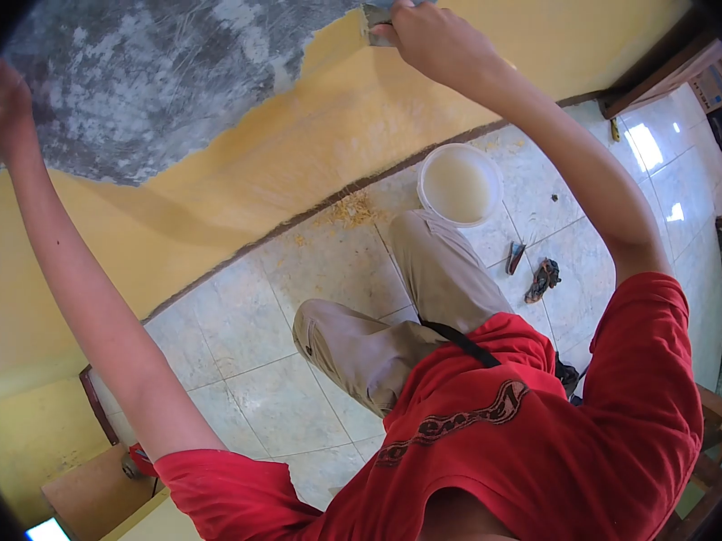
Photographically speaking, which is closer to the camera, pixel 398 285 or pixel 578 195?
pixel 578 195

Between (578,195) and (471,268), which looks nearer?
(578,195)

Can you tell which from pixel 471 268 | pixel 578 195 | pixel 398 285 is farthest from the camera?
pixel 398 285

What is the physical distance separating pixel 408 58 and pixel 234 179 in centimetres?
34.9

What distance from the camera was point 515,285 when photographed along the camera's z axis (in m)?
0.773

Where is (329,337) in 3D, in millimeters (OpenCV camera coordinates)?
(-70, 148, 602)

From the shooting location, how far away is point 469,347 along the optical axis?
18.26 inches

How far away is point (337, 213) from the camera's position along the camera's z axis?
2.805ft

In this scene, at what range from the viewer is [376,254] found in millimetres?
849

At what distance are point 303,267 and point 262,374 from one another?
447 millimetres

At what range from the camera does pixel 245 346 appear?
3.129ft

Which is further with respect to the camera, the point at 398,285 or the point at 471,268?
the point at 398,285

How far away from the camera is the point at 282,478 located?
0.769ft

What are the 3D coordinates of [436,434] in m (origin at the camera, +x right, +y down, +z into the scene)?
(0.079, 0.172, 0.246)

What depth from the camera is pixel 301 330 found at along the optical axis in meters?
0.657

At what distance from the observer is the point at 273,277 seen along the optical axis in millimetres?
911

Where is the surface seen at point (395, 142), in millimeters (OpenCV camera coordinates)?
(81, -299, 599)

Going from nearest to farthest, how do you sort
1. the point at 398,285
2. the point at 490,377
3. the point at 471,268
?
1. the point at 490,377
2. the point at 471,268
3. the point at 398,285

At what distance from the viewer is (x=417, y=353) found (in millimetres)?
561

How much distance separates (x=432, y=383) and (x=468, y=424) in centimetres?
22.9

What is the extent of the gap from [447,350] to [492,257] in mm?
430

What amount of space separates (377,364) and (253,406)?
72.3cm

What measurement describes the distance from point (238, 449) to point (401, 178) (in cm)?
130.9
